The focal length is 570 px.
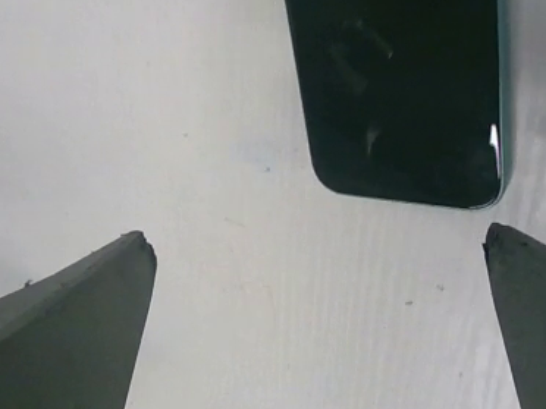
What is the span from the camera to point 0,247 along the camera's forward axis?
0.403 metres

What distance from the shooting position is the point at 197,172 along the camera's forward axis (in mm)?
260

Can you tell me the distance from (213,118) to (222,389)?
164 millimetres

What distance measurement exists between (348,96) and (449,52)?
0.038m

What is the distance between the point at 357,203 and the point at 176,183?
95 millimetres

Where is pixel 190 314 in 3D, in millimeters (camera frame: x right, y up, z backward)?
(-44, -58, -313)

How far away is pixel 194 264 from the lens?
29.1 centimetres

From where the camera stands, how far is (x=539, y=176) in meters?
0.172

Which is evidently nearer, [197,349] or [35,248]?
[197,349]

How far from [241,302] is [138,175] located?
0.261ft

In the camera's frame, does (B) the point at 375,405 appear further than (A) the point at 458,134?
Yes

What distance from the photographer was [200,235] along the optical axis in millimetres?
279

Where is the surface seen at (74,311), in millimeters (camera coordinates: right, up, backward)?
(-35, -19, -106)

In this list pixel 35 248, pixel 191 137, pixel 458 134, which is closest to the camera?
pixel 458 134

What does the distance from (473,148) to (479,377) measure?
100 mm

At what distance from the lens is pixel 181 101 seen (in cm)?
24.6

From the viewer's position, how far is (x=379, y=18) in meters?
0.172

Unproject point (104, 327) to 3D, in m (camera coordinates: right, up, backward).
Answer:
(-0.034, -0.025, -0.121)

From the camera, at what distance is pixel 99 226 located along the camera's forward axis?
32.5 cm

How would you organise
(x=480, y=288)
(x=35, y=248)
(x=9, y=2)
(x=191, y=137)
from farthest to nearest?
(x=35, y=248) → (x=9, y=2) → (x=191, y=137) → (x=480, y=288)

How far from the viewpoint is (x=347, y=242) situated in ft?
0.751

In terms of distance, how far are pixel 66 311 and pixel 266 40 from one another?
135 millimetres
